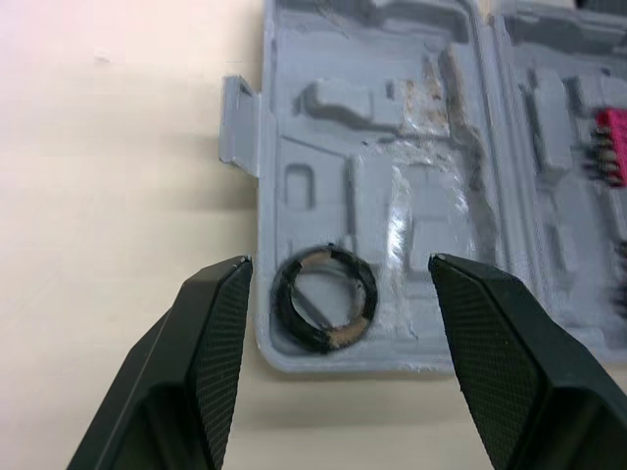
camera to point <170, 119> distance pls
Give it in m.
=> About 0.20 m.
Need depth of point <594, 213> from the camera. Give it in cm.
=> About 20 cm.
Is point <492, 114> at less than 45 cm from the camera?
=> Yes.
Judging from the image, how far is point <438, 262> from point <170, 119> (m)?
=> About 0.16 m.
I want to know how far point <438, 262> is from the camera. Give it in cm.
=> About 10 cm.
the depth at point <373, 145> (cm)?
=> About 20 cm.
